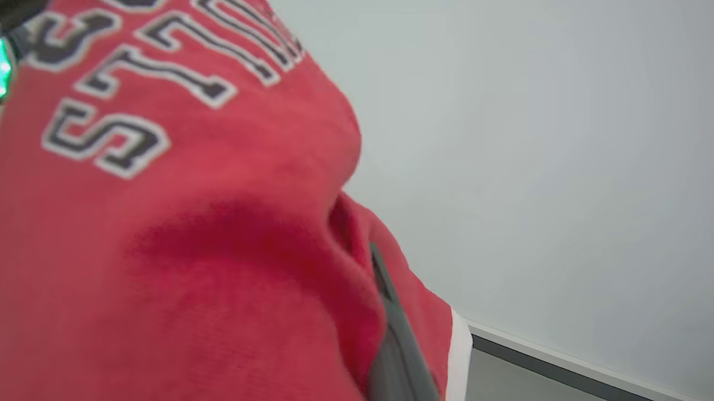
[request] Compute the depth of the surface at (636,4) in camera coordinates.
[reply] 417 millimetres
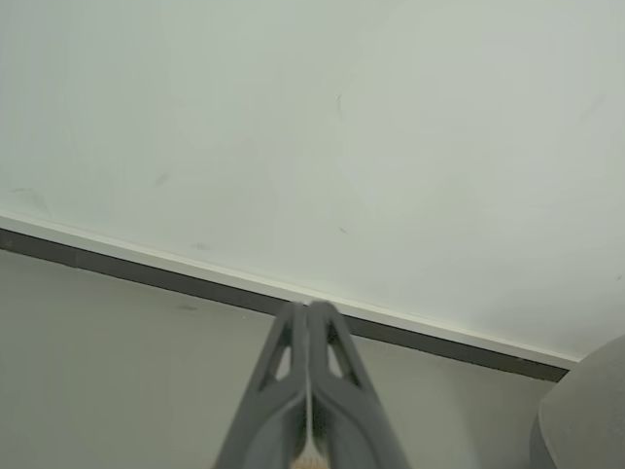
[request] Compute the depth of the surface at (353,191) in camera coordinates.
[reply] 703 millimetres
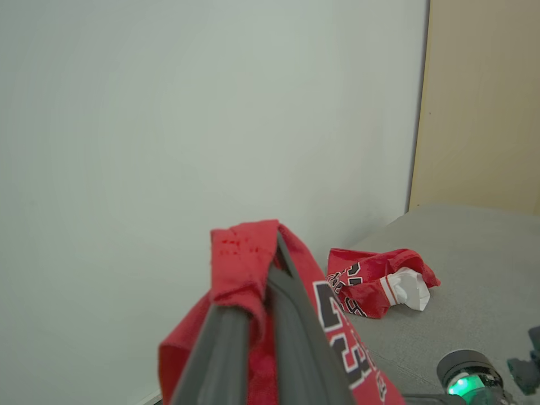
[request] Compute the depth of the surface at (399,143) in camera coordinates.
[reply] 1468 millimetres
